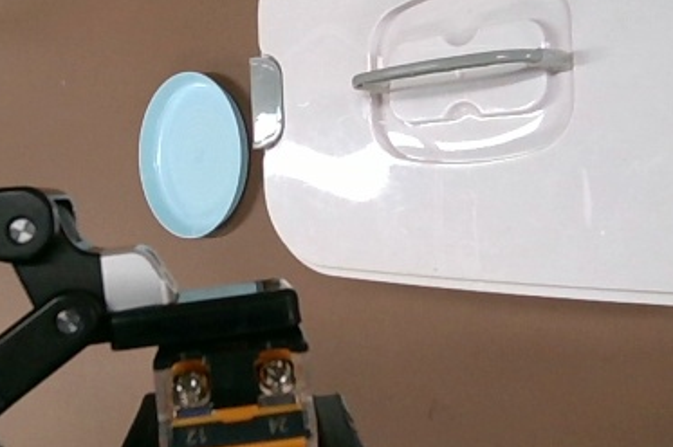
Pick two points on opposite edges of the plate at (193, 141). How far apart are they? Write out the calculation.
Actual span ≈ 17.9 cm
Edges: (193, 72), (193, 237)
Apparent span = 237 − 72 = 165 px
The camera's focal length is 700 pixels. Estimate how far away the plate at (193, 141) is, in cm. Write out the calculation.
Distance from the camera = focal length × actual span ÷ apparent span = 700 × 17.9 ÷ 165 = 75.9 cm
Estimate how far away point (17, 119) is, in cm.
109.9
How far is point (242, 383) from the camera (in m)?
0.128
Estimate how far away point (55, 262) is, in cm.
14.7
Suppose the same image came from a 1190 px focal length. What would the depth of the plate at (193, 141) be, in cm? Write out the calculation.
Distance from the camera = focal length × actual span ÷ apparent span = 1190 × 17.9 ÷ 165 = 129.1 cm
